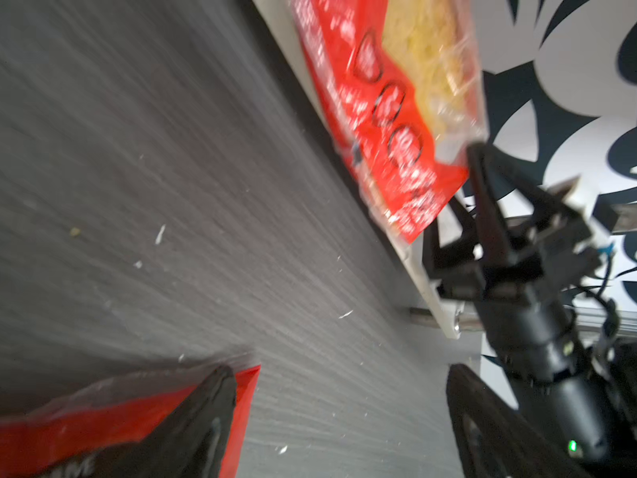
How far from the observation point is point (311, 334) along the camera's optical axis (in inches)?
9.54

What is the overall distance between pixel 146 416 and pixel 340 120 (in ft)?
0.604

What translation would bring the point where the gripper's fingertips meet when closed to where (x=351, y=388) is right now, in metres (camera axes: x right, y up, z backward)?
(0.029, -0.100, -0.189)

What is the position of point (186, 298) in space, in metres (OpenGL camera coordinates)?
(-0.077, -0.032, -0.166)

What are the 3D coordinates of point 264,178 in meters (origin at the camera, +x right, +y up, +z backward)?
(-0.041, 0.045, -0.210)

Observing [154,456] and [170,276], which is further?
[170,276]

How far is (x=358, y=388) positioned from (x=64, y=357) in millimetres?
250

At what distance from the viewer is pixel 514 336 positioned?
0.576ft

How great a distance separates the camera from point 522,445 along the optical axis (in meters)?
0.058

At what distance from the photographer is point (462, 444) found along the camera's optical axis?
83 millimetres

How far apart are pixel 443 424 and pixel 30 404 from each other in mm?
574

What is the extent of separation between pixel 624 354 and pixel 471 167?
148mm

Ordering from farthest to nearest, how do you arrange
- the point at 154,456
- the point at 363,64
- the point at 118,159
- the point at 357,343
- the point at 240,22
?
the point at 357,343
the point at 240,22
the point at 363,64
the point at 118,159
the point at 154,456

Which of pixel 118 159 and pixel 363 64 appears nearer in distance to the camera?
pixel 118 159

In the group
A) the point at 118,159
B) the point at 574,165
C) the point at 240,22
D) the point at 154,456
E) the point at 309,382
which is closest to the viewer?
the point at 154,456

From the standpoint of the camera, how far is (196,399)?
0.078 m

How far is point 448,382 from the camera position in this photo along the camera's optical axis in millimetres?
93

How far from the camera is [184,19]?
0.168 m

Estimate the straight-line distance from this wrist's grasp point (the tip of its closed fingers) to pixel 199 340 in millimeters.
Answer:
110

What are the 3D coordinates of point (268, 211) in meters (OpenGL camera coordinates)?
(-0.038, 0.021, -0.212)

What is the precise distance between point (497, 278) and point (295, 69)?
184 millimetres

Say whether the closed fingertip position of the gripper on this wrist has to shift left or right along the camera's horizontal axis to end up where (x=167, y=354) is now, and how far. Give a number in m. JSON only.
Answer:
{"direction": "left", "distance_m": 0.090}

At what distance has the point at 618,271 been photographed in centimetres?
56.3

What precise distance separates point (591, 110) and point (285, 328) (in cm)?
51.6

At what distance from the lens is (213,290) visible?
0.178 m

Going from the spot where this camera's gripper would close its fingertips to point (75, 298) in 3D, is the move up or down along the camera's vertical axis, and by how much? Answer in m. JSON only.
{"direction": "up", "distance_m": 0.022}

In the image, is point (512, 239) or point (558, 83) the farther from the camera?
point (558, 83)
